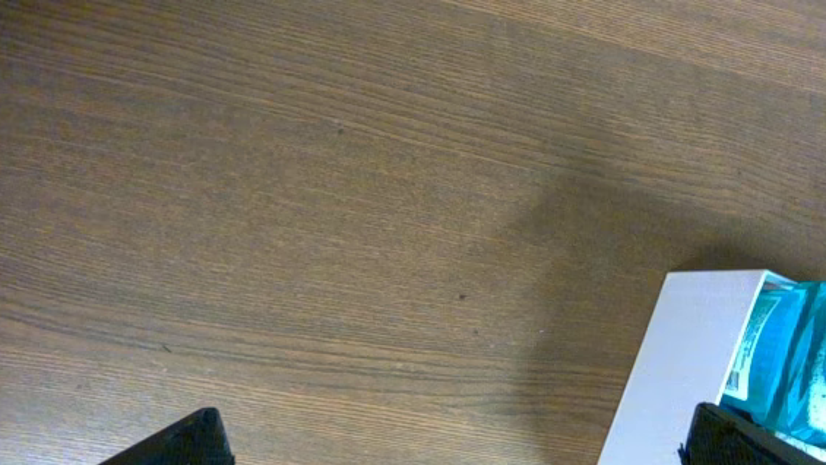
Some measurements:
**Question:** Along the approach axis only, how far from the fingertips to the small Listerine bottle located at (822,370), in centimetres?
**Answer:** Approximately 9.5cm.

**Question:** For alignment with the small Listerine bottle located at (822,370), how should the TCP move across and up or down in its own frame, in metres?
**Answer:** You'd move 0.159m right and 0.061m down.

